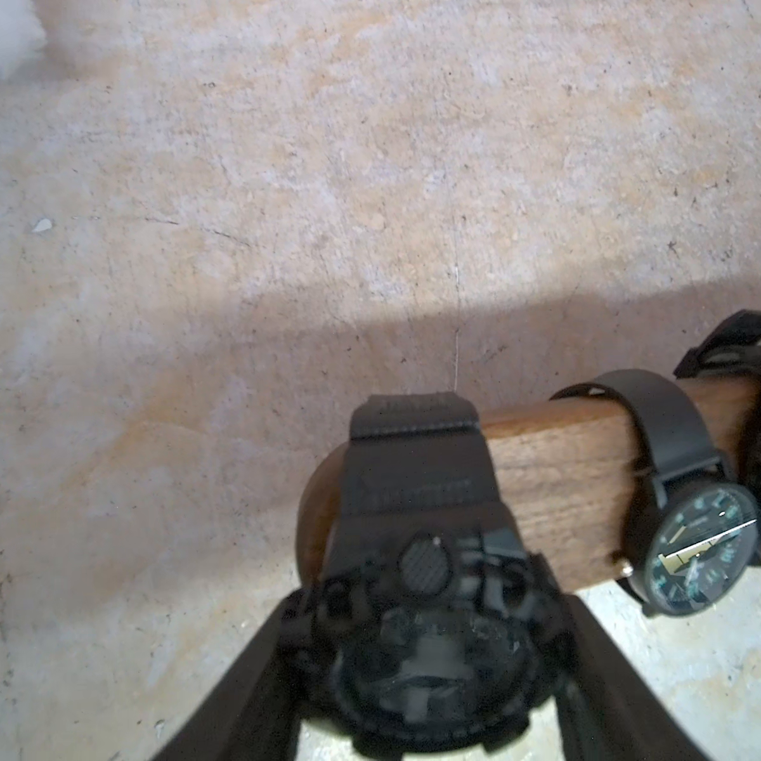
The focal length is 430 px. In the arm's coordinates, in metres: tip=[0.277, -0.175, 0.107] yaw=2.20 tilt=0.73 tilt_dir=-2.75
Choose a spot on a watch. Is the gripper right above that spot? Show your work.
Watch: at (427, 592)
Where the gripper would land: (428, 618)
Gap right in the picture ≈ -0.006 m
Gap up in the picture ≈ 0.012 m
Picture right, in the arm's axes = (cos(yaw), sin(yaw)) = (cos(2.20), sin(2.20)) = (-0.589, 0.808)
Picture up, in the arm's axes = (-sin(yaw), cos(yaw)) = (-0.808, -0.589)
Move = gap right × picture right + gap up × picture up = -0.006 × (-0.589, 0.808) + 0.012 × (-0.808, -0.589) = (-0.006, -0.012) m
Target = tip + move = (0.277, -0.175) + (-0.006, -0.012) = (0.271, -0.187) m
Length of the move = √((-0.006)² + (-0.012)²) = 0.013 m
Lined up (within 0.02 m)? 0.013 < 0.02, so yes
